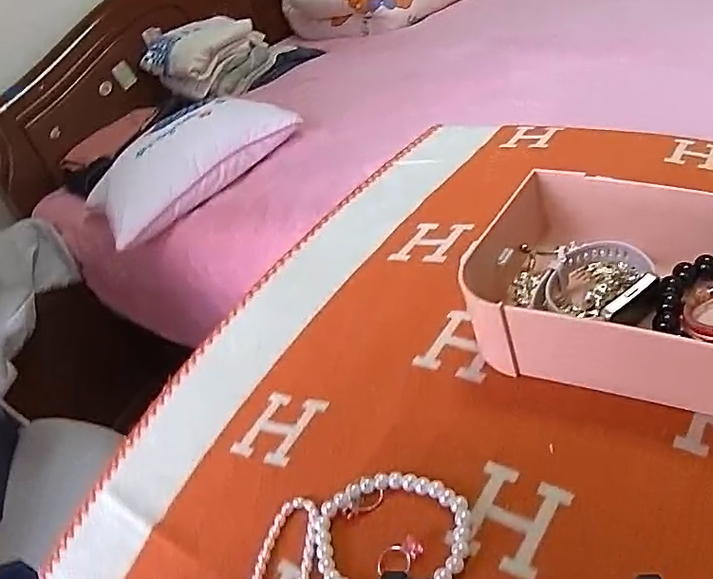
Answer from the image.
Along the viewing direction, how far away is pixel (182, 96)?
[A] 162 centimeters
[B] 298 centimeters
A
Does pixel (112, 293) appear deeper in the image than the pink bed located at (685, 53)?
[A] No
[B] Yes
B
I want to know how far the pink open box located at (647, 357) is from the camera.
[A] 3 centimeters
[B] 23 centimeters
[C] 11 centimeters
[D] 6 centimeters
B
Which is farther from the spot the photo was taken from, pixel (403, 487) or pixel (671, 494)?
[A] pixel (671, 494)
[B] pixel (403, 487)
B
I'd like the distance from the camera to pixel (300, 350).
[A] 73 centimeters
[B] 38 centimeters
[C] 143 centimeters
B
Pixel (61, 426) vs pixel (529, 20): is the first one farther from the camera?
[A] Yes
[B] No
B
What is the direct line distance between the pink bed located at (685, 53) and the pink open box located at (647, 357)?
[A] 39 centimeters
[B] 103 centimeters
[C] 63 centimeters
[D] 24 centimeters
B
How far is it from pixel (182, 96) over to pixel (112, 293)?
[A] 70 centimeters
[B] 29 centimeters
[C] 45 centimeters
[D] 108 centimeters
A
